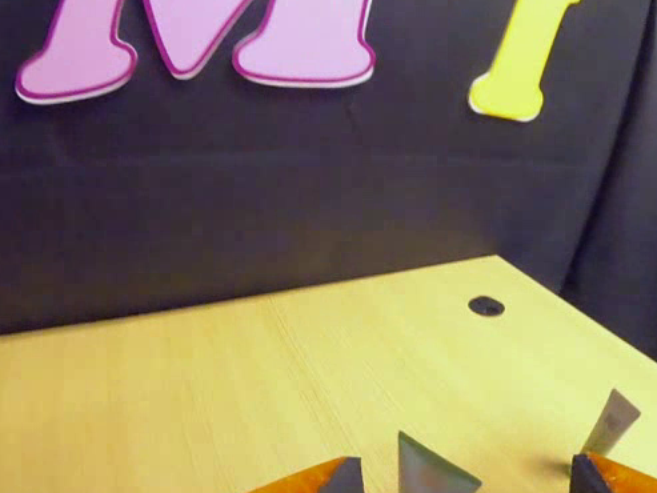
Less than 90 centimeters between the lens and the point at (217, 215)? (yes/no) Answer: Yes.
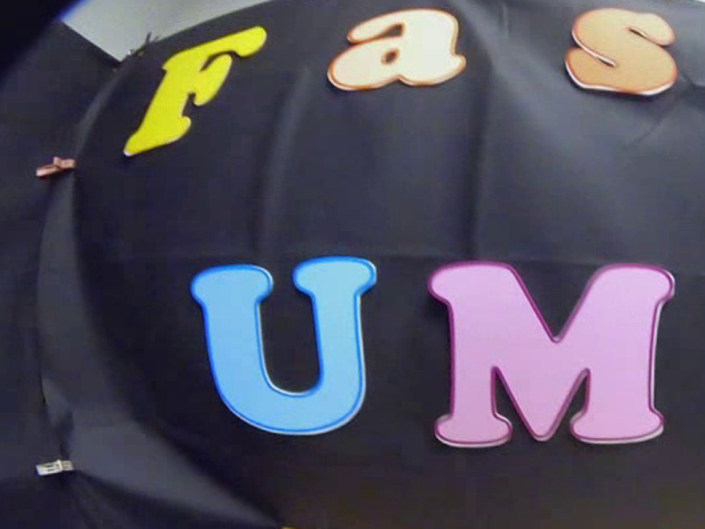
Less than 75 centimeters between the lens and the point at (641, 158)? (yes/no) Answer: Yes.
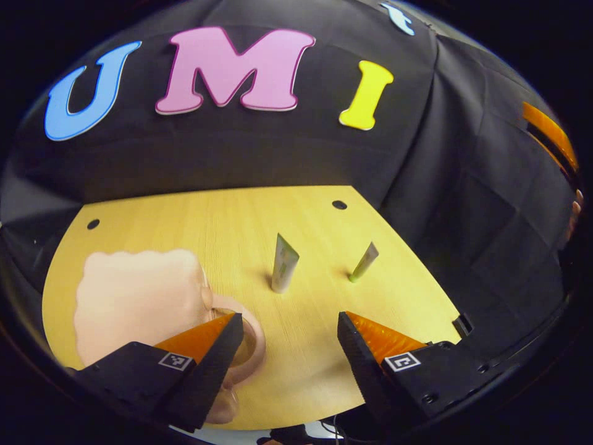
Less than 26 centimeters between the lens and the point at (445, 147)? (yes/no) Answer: No.
